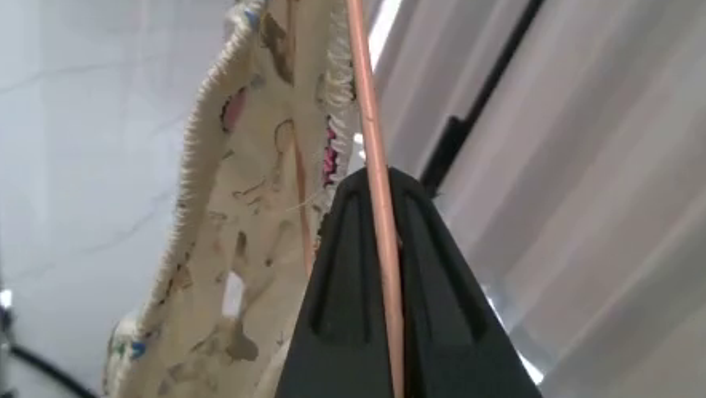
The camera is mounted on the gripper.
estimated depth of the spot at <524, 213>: 142 cm
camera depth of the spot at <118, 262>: 133 cm
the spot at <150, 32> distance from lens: 224 cm
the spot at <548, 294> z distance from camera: 138 cm
